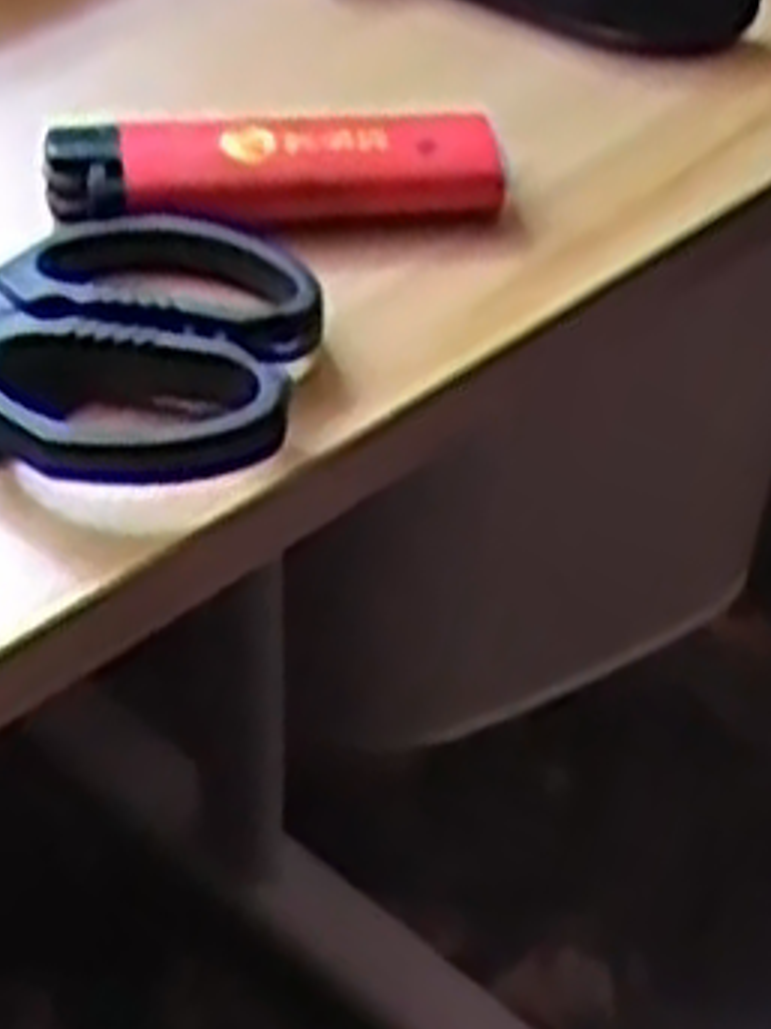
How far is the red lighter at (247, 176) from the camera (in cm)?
33.8
